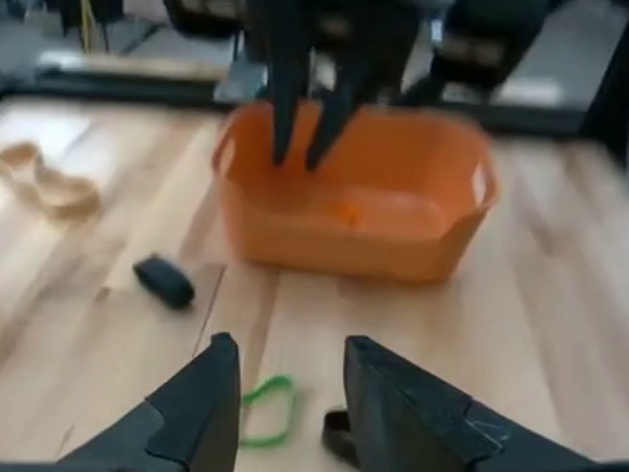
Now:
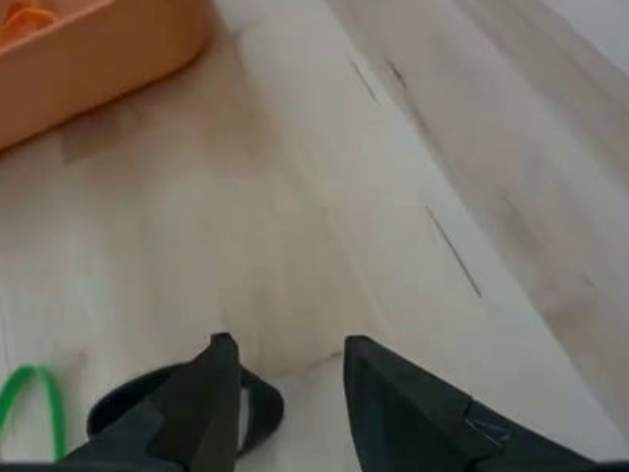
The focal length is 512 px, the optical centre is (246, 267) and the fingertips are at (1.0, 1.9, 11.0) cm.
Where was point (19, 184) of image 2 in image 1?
[307, 291]
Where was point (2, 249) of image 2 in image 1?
[285, 317]
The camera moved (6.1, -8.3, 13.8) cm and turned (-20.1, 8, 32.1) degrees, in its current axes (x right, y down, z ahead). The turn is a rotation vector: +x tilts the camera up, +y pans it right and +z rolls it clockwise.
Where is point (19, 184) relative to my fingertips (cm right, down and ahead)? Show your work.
Match in image 1: (307, 291)
Lens distortion: small
With the camera's turn undone = (307, 291) rotated by (20.1, -8, -32.1) degrees = (192, 98)
Disparity in x = 192 − 19 = 173 px
Pixels from centre = 192 − 246 = -54 px
Depth = (focal length × move right − pixels from centre × move ahead) ÷ disparity = (512 × 6.1 − (-54) × 13.8) ÷ 173 = (3123.2 − (-745.2)) ÷ 173 = 3868.4 ÷ 173 = 22.4 cm
Right of the camera = (x − centre x) × depth ÷ focal length = (19 − 246) × 22.4 ÷ 512 = -9.9 cm
Down from the camera = (y − centre y) × depth ÷ focal length = (184 − 267) × 22.4 ÷ 512 = -3.6 cm
From the fingertips = (right, down, depth) − fingertips = (-9.9, -3.6, 22.4) − (1.0, 1.9, 11.0) = (-10.9, -5.5, 11.4) cm
Between the fingers? no
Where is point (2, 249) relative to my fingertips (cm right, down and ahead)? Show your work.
Match in image 1: (285, 317)
Lens distortion: small
With the camera's turn undone = (285, 317) rotated by (20.1, -8, -32.1) degrees = (187, 134)
Disparity in x = 187 − 2 = 185 px
Pixels from centre = 187 − 246 = -59 px
Depth = (focal length × move right − pixels from centre × move ahead) ÷ disparity = (512 × 6.1 − (-59) × 13.8) ÷ 185 = (3123.2 − (-814.2)) ÷ 185 = 3937.4 ÷ 185 = 21.3 cm
Right of the camera = (x − centre x) × depth ÷ focal length = (2 − 246) × 21.3 ÷ 512 = -10.2 cm
Down from the camera = (y − centre y) × depth ÷ focal length = (249 − 267) × 21.3 ÷ 512 = -0.7 cm
From the fingertips = (right, down, depth) − fingertips = (-10.2, -0.7, 21.3) − (1.0, 1.9, 11.0) = (-11.2, -2.6, 10.3) cm
Between the fingers? no
